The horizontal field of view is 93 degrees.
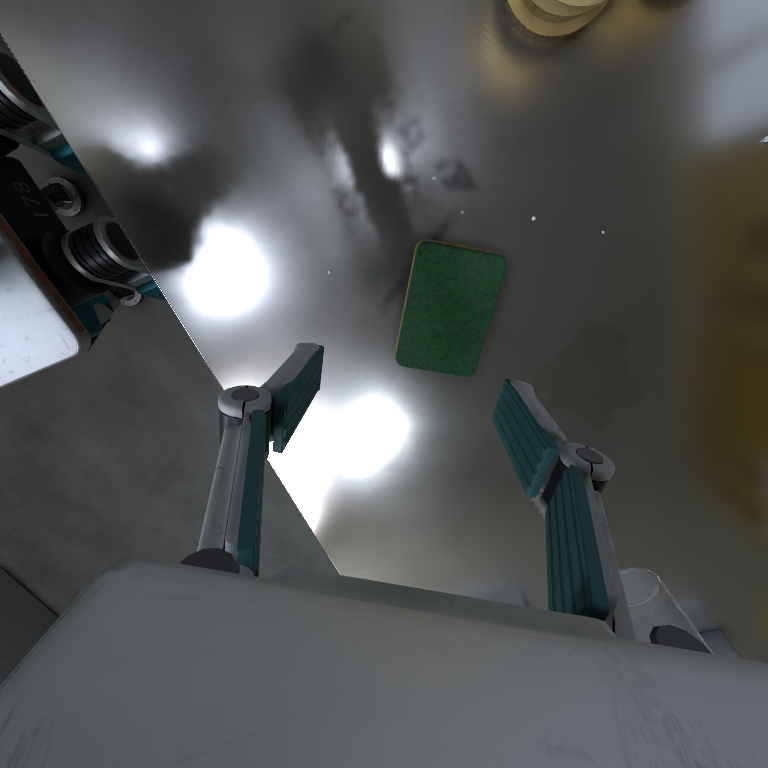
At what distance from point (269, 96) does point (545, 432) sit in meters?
0.276

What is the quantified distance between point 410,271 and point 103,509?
176.9cm

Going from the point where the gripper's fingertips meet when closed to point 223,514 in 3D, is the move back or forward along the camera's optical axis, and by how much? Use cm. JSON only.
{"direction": "back", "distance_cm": 8.6}

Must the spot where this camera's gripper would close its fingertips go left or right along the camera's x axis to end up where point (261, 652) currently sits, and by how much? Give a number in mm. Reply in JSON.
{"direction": "left", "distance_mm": 26}

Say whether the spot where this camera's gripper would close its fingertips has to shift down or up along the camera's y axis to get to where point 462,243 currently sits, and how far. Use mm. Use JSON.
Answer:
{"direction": "up", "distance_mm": 113}

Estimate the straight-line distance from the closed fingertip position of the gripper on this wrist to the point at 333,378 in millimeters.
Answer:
172

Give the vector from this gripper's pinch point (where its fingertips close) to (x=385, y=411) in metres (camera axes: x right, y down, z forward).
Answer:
(-0.011, 0.020, 0.173)

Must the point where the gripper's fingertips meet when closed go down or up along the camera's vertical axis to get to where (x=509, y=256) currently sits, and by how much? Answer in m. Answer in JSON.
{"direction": "up", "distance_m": 0.104}

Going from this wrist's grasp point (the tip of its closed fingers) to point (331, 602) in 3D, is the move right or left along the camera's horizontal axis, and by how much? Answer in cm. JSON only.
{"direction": "left", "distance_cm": 1.9}

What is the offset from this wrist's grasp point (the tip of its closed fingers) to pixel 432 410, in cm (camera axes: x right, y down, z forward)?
(3.3, 1.9, 17.0)

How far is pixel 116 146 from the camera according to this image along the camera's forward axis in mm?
264

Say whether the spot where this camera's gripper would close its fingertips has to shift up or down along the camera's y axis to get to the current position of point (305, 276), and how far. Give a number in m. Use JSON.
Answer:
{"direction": "up", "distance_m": 0.093}

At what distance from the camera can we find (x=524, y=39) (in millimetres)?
227

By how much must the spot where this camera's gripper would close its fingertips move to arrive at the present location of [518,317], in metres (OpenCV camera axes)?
(0.098, -0.061, 0.129)

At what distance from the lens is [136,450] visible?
134.5 centimetres

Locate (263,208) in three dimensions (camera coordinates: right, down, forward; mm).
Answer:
(-91, -133, 276)

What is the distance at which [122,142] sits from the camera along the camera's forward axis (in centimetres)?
26.3

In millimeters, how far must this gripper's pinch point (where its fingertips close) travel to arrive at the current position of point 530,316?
178

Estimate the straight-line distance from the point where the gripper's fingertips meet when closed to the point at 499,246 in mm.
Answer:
171

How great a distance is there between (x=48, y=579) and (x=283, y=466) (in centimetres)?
212.7
